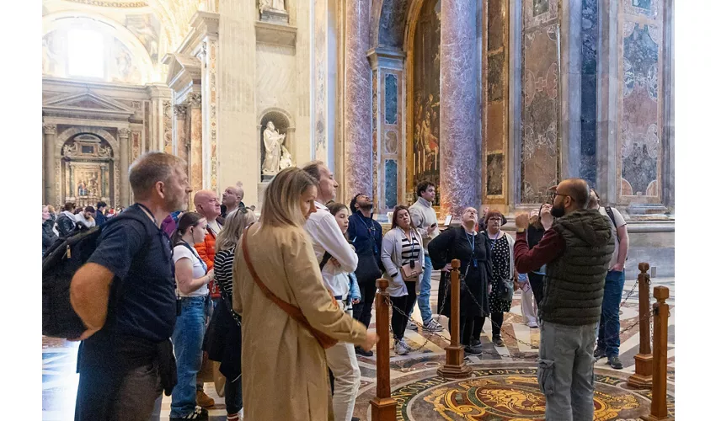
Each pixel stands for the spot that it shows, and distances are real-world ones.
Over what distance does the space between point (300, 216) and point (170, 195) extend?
62cm

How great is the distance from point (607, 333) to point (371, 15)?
12094 mm

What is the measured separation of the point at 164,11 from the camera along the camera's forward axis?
27406 millimetres

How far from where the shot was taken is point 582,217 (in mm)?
3355

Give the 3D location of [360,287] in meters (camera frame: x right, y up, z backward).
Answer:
(0.02, -0.87, -6.24)

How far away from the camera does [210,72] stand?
60.7 ft

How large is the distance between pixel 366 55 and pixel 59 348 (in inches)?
444

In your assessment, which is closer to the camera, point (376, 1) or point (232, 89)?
point (376, 1)

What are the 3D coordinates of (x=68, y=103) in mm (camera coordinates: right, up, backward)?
(-16064, 5963, -30703)

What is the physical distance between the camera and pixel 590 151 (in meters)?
10.2

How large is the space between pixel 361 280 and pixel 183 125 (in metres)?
19.6

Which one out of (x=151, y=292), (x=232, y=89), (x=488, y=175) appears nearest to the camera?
(x=151, y=292)

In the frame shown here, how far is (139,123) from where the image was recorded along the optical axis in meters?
32.4

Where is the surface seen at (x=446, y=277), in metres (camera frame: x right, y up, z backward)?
(1.09, -0.82, -6.75)

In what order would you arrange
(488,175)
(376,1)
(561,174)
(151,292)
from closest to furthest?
(151,292)
(561,174)
(488,175)
(376,1)

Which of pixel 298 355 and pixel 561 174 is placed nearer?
pixel 298 355

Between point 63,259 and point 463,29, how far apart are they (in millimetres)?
10799

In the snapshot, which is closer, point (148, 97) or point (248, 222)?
point (248, 222)

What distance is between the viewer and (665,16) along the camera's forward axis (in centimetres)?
1083

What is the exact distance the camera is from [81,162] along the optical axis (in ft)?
103

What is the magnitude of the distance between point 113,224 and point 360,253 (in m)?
3.96

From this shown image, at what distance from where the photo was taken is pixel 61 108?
3033cm

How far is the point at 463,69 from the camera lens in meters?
11.8
